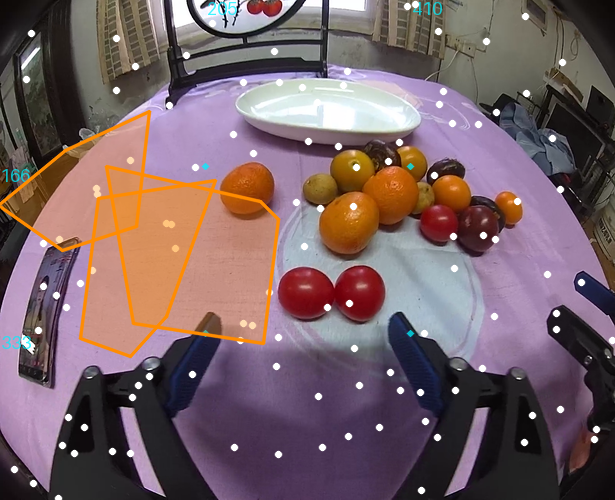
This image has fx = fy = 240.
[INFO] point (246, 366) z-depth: 0.12m
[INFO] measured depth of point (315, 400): 0.11m
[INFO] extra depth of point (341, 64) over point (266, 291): 0.70m
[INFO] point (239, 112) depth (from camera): 0.23m
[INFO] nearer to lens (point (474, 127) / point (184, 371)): point (184, 371)
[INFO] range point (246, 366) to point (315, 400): 0.04m
